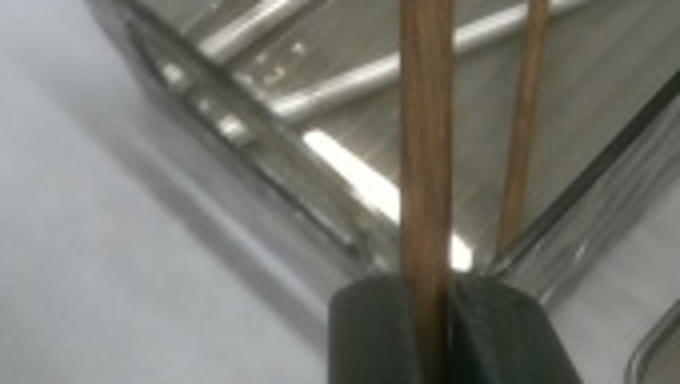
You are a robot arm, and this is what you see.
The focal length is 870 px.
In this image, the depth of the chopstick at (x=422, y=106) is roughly 3.6 inches.
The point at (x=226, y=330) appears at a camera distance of 9.7 inches.
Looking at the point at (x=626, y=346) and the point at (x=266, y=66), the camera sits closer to the point at (x=626, y=346).
